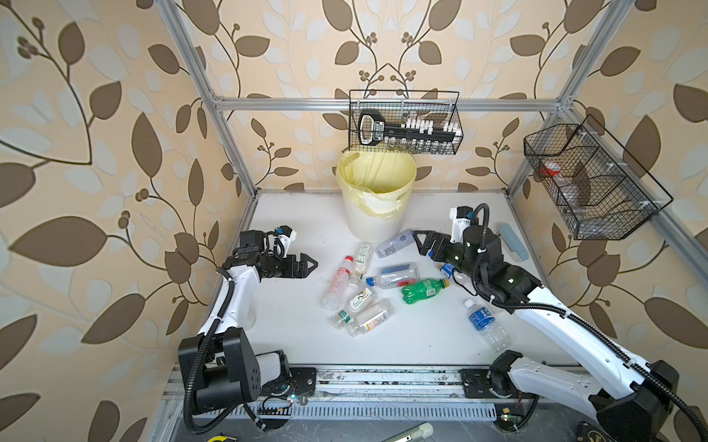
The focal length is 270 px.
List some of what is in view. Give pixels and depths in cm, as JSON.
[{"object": "clear bottle red cap", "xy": [336, 288], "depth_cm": 87.6}, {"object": "white ribbed trash bin", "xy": [376, 203], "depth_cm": 83.7}, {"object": "yellow bin liner bag", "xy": [384, 182], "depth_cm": 105.9}]
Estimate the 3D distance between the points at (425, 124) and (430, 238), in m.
0.381
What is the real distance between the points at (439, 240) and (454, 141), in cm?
38.2
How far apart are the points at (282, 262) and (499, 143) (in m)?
0.920
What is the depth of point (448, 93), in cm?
91.8
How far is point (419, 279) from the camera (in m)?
0.918
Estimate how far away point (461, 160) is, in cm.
112.9
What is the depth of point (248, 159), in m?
1.137
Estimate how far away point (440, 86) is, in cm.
90.1
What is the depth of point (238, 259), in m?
0.605
